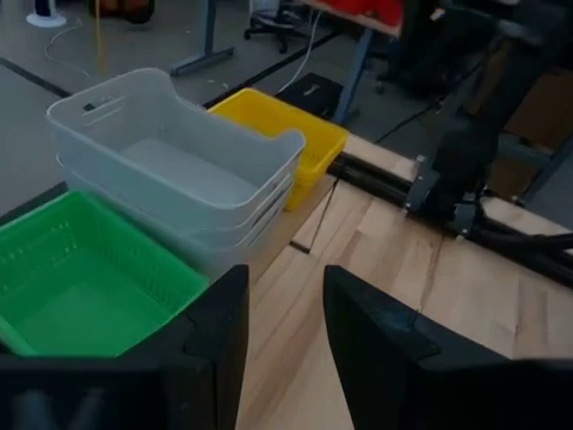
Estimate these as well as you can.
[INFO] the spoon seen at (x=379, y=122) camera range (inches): Spoon not visible
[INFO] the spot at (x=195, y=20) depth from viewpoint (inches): 149
